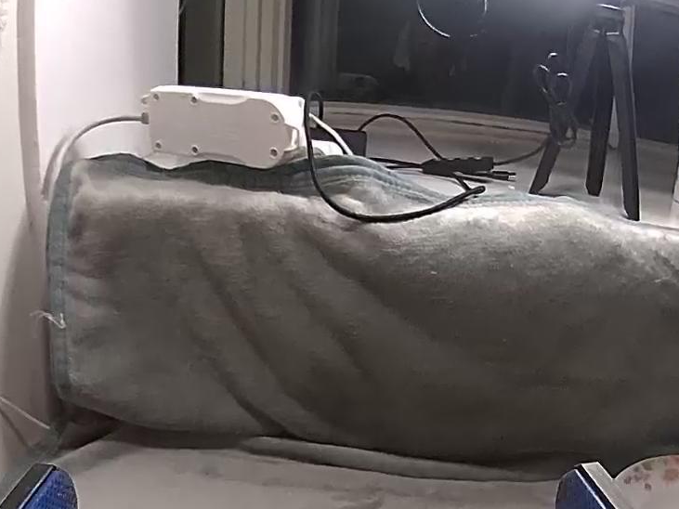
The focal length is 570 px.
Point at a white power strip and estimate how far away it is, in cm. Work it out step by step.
Pixel: (191, 122)
Edge pixels: (224, 161), (225, 88)
Size in the image = sqrt((225 - 224)^2 + (161 - 88)^2) = 73 px
True size ≈ 5.3 cm
Depth = focal length * true size / size in the image = 570 * 5.3 / 73 = 41.4 cm
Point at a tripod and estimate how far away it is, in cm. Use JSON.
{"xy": [594, 76], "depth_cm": 42.5}
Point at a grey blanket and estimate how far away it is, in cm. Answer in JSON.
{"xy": [506, 327], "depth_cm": 36.0}
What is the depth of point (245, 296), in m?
0.390
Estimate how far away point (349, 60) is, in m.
1.088
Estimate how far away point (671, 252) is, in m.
0.344
